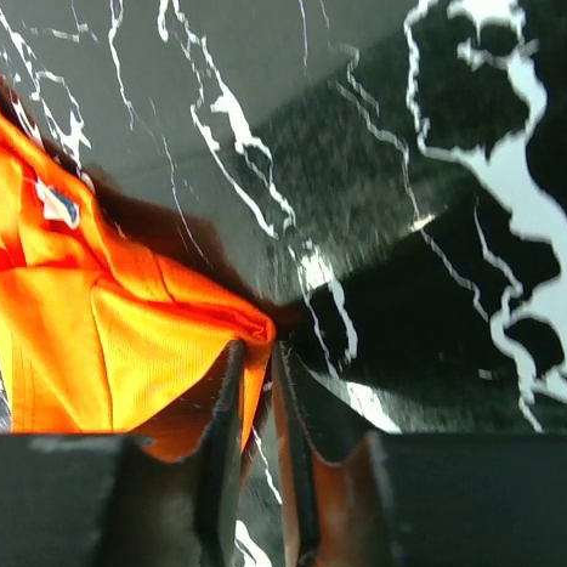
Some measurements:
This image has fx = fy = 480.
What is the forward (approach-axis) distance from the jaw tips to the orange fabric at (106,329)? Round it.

3 centimeters

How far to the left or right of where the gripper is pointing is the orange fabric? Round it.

6 centimeters to the left

